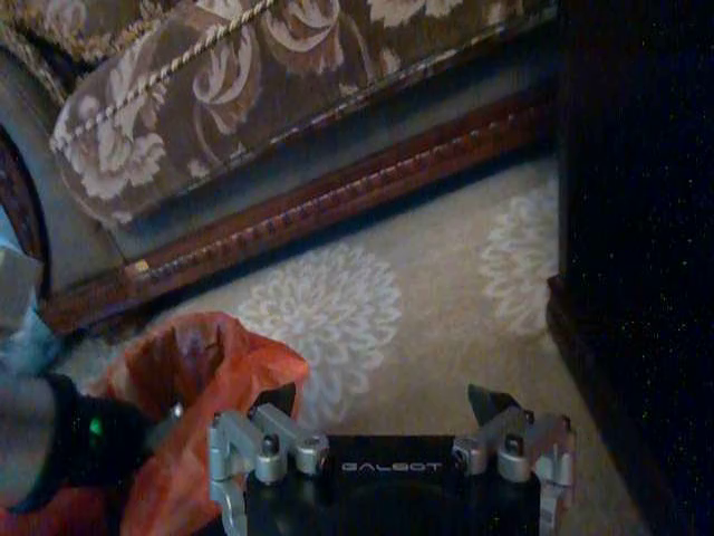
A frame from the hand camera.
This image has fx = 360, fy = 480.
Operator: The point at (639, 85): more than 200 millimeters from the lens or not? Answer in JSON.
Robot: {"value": true}
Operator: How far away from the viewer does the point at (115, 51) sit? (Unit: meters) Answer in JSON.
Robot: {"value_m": 0.712}
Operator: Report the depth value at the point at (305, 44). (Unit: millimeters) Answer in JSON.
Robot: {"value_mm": 619}
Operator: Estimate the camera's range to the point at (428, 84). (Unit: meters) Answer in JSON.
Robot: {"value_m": 0.727}
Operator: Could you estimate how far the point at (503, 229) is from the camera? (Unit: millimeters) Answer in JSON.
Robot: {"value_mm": 752}
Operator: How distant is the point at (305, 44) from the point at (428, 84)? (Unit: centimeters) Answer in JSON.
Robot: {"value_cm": 25.6}
